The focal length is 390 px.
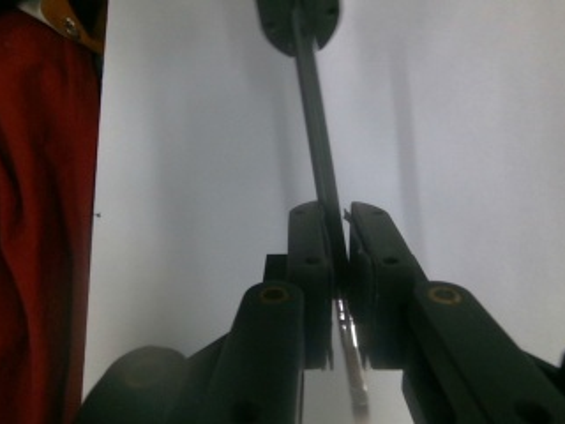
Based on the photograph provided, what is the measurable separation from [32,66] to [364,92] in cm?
20.9

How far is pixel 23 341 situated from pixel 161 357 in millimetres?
219

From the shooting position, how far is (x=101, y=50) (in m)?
0.27

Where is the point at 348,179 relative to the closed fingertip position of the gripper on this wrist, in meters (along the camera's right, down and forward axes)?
(0.014, -0.020, 0.048)

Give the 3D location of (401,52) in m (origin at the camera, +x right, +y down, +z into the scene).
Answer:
(0.051, -0.068, 0.160)

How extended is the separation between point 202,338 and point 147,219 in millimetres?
57

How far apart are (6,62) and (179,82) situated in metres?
0.14

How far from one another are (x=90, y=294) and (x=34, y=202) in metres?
0.08

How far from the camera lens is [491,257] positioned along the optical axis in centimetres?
14.9

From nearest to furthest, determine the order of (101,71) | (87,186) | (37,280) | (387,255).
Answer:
(387,255) < (37,280) < (87,186) < (101,71)

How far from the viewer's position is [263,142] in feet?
0.55

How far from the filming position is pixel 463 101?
0.15 m

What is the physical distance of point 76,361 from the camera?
0.783 feet

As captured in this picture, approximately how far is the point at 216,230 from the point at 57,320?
5.18 inches

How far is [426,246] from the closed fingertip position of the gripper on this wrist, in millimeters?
61

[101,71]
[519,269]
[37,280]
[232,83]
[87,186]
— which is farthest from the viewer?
[101,71]

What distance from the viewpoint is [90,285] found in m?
0.17

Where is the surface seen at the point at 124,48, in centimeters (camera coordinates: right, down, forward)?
(-7.2, -7.5, 17.8)

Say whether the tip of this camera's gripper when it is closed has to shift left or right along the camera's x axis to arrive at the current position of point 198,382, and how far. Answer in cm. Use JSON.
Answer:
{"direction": "left", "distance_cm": 2.7}

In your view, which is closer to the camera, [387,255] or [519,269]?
[387,255]

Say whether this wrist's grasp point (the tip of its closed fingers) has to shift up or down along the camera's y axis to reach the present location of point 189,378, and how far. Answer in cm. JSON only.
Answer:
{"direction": "down", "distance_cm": 1.8}

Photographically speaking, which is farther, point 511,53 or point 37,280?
point 37,280

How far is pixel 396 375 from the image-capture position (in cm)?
15.1

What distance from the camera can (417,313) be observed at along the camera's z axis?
2.57 inches

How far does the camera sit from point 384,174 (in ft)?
0.52

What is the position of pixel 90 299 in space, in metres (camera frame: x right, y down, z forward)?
(-0.084, 0.039, 0.173)
